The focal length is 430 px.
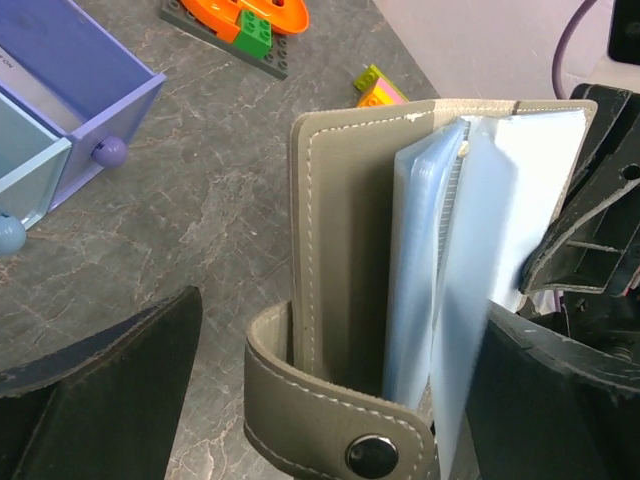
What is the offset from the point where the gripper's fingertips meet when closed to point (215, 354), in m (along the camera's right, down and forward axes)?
(-0.068, 0.055, 0.131)

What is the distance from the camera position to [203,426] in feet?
0.845

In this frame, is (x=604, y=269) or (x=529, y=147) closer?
(x=529, y=147)

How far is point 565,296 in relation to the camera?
0.430 m

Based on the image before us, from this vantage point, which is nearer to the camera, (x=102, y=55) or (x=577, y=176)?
(x=577, y=176)

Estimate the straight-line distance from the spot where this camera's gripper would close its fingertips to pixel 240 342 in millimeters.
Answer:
163

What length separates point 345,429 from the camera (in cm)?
7.7

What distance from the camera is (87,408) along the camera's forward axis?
78 mm

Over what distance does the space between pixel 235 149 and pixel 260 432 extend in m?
0.306

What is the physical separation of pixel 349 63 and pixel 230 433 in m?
0.444

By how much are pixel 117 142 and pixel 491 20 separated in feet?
1.911

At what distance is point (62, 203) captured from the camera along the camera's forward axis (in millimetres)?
260

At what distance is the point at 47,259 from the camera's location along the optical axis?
0.243 m

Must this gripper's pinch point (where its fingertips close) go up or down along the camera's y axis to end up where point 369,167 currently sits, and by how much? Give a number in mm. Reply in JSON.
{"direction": "up", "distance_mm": 35}

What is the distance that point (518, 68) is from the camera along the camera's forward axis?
0.627 metres

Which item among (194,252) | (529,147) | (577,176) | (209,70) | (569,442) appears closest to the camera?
(569,442)

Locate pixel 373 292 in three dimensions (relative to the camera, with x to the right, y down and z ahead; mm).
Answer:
(13, 13, 105)

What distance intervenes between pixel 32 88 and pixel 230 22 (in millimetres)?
182

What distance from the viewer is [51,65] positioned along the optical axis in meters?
0.269

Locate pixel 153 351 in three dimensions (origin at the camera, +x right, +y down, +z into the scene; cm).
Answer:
(-4.1, 2.8, 10.7)

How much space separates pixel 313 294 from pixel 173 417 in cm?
6.0

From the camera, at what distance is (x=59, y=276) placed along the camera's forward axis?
24.4cm

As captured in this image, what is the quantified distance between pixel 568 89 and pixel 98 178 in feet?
2.028

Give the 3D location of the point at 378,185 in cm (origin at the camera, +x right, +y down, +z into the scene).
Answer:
(1.4, -1.3, 10.2)

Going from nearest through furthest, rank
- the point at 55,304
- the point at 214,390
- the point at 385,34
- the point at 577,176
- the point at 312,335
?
the point at 312,335 < the point at 577,176 < the point at 55,304 < the point at 214,390 < the point at 385,34

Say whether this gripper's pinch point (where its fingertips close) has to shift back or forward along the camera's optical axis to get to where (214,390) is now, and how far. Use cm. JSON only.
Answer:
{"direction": "forward", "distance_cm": 12.1}

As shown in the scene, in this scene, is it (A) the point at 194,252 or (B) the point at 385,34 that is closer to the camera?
(A) the point at 194,252
